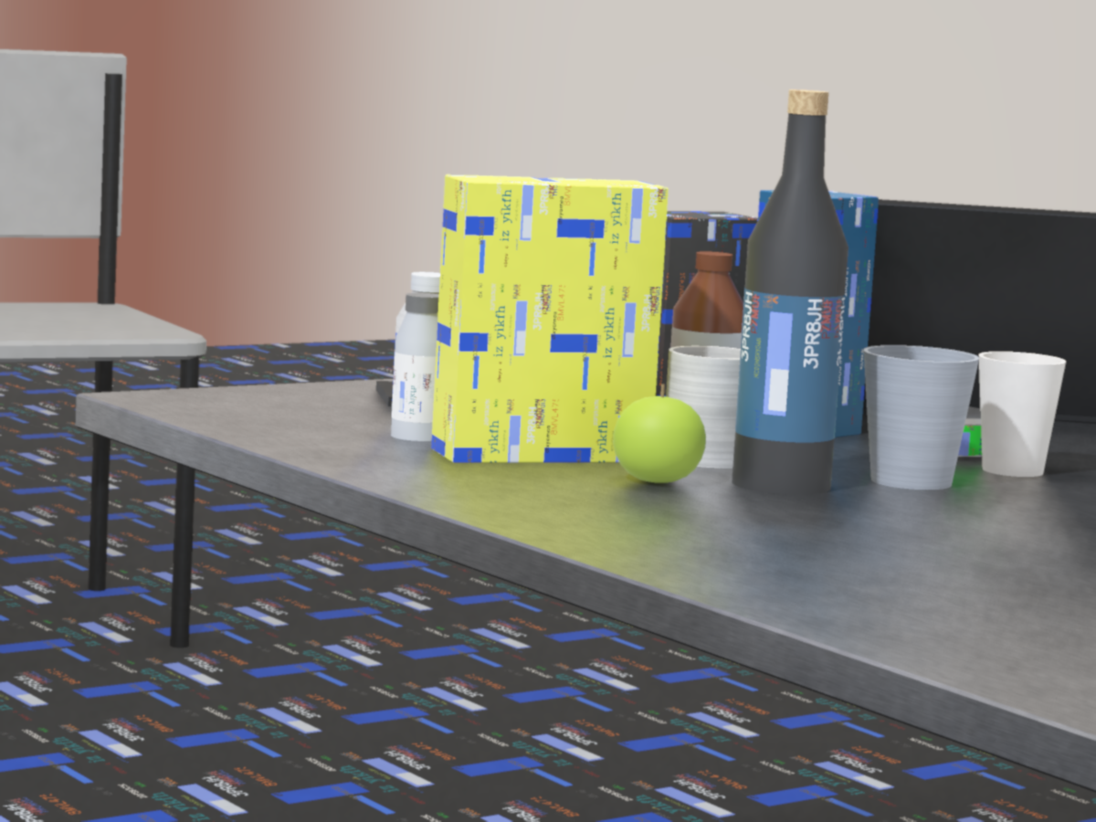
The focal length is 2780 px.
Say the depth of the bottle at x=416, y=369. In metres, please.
2.23 metres from the camera.

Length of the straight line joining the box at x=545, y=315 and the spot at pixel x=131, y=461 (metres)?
About 3.53 metres, straight-line.

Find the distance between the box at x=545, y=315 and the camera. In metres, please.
2.15 metres.

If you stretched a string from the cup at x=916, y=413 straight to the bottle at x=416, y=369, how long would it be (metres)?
About 0.40 metres, straight-line.

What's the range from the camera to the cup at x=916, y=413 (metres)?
The camera is 2.13 metres from the cup at x=916, y=413.

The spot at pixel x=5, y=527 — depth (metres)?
Close to 4.88 metres.

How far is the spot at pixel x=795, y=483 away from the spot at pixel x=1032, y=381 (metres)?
About 0.24 metres, straight-line.

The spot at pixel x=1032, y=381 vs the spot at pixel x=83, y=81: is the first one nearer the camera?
yes

